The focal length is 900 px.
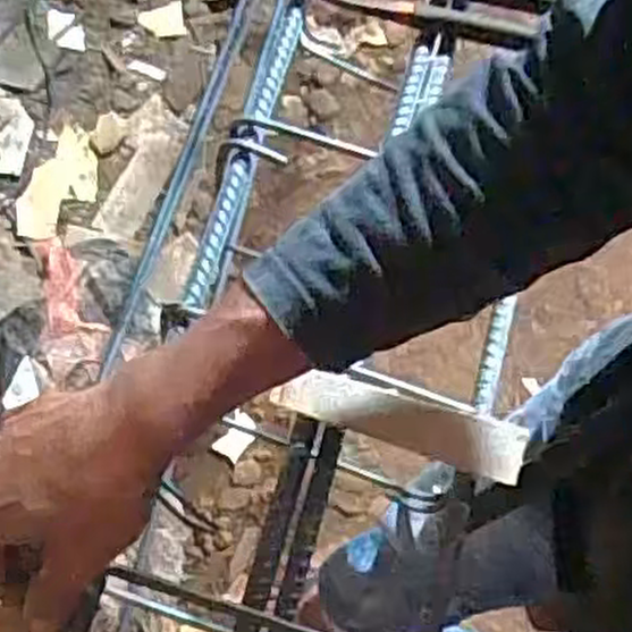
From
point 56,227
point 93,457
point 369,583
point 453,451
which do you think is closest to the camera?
point 93,457

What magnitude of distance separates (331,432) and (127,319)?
0.93m

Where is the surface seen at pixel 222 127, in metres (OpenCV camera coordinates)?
(-0.157, -0.311, 1.515)

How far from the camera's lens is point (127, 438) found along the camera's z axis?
0.38 m

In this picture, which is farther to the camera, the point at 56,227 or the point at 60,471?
the point at 56,227

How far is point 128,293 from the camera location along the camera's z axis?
1406 mm

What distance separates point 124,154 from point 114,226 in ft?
0.44

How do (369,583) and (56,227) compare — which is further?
(56,227)

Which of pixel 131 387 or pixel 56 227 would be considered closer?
pixel 131 387

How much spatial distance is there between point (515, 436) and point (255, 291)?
0.20 meters

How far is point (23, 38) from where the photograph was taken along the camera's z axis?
155.5cm

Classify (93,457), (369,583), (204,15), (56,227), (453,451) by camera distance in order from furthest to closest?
1. (204,15)
2. (56,227)
3. (369,583)
4. (453,451)
5. (93,457)

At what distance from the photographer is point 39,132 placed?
149.8 centimetres

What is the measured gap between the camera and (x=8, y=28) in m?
1.55

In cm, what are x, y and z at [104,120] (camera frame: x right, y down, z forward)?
(-35.9, -33.0, 152.7)

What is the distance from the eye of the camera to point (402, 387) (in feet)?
1.69

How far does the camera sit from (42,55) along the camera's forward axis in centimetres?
156.3

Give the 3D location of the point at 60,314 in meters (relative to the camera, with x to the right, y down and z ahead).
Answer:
(-0.391, -0.002, 1.347)

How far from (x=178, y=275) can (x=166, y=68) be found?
1.236 feet

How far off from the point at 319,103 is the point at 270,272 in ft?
3.91

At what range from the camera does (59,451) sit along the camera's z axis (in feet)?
1.26

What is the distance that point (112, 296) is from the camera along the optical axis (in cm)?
138.8

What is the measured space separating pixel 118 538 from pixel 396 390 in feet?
0.62
